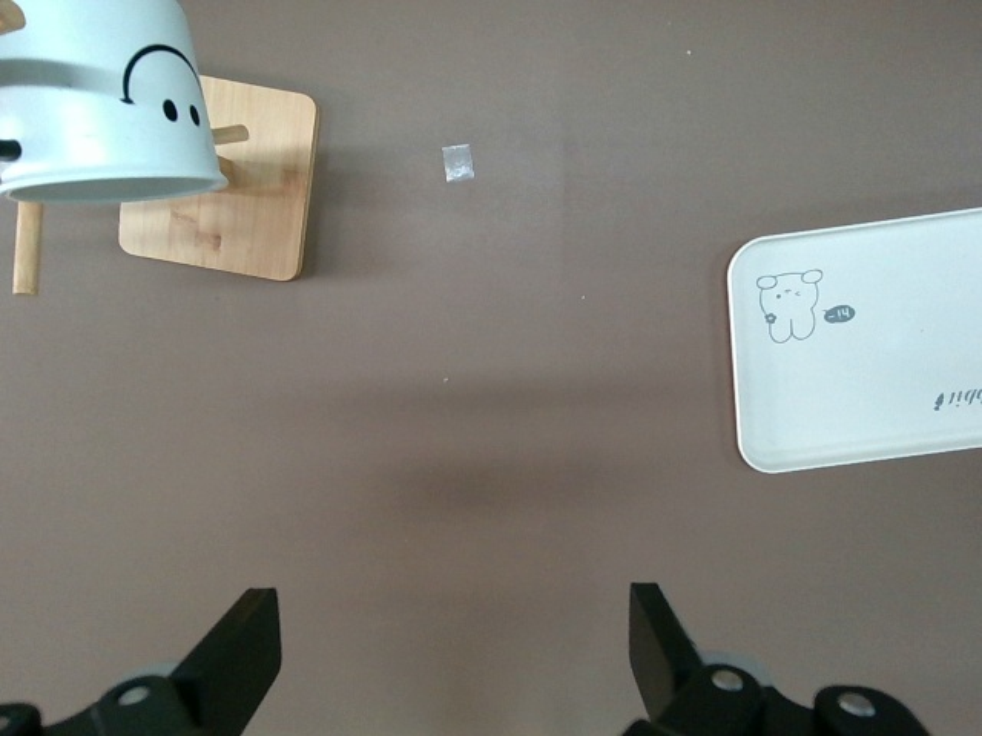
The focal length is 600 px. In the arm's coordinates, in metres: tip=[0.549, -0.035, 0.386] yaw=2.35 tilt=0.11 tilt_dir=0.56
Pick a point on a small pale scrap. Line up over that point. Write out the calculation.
Small pale scrap: pixel (458, 161)
Going straight down, the gripper lands at: (494, 359)
Gap right in the picture ~ -0.028 m
Gap up in the picture ~ 0.175 m
Picture right, in the arm's axes = (cos(yaw), sin(yaw)) = (cos(2.35), sin(2.35)) = (-0.703, 0.711)
Picture up, in the arm's axes = (-sin(yaw), cos(yaw)) = (-0.711, -0.703)
Move = gap right * picture right + gap up * picture up = -0.028 * (-0.703, 0.711) + 0.175 * (-0.711, -0.703) = (-0.105, -0.143) m
New position = tip + move = (0.549, -0.035) + (-0.105, -0.143) = (0.444, -0.178) m
Distance to move = sqrt((-0.105)**2 + (-0.143)**2) = 0.177 m
Already lined up (within 0.02 m)? 0.177 >= 0.02, so no
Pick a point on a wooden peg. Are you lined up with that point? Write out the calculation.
Wooden peg: pixel (28, 210)
Going straight down, the gripper lands at: (494, 359)
Gap right in the picture ~ -0.226 m
Gap up in the picture ~ 0.121 m
Picture right, in the arm's axes = (cos(yaw), sin(yaw)) = (cos(2.35), sin(2.35)) = (-0.703, 0.711)
Picture up, in the arm's axes = (-sin(yaw), cos(yaw)) = (-0.711, -0.703)
Move = gap right * picture right + gap up * picture up = -0.226 * (-0.703, 0.711) + 0.121 * (-0.711, -0.703) = (0.073, -0.246) m
New position = tip + move = (0.549, -0.035) + (0.073, -0.246) = (0.622, -0.281) m
Distance to move = sqrt(0.073**2 + (-0.246)**2) = 0.257 m
Lined up (within 0.02 m)? 0.257 >= 0.02, so no
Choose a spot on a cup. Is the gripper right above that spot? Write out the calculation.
Cup: pixel (103, 115)
Going straight down, the gripper lands at: (494, 359)
Gap right in the picture ~ -0.152 m
Gap up in the picture ~ 0.155 m
Picture right, in the arm's axes = (cos(yaw), sin(yaw)) = (cos(2.35), sin(2.35)) = (-0.703, 0.711)
Picture up, in the arm's axes = (-sin(yaw), cos(yaw)) = (-0.711, -0.703)
Move = gap right * picture right + gap up * picture up = -0.152 * (-0.703, 0.711) + 0.155 * (-0.711, -0.703) = (-0.003, -0.217) m
New position = tip + move = (0.549, -0.035) + (-0.003, -0.217) = (0.546, -0.252) m
Distance to move = sqrt((-0.003)**2 + (-0.217)**2) = 0.217 m
Lined up (within 0.02 m)? 0.217 >= 0.02, so no
